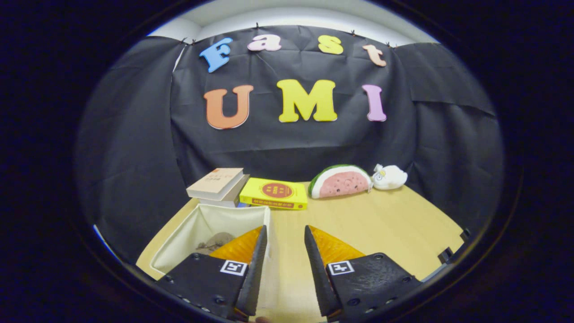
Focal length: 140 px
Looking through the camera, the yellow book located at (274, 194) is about 550 mm away.
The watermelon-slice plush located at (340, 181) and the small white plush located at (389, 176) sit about 268 mm from each other.
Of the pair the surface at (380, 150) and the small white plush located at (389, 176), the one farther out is the surface at (380, 150).
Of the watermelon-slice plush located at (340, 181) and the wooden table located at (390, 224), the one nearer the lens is the wooden table.
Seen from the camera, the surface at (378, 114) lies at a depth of 802 mm.
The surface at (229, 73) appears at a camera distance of 734 mm.
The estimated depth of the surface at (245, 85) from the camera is 761 mm.
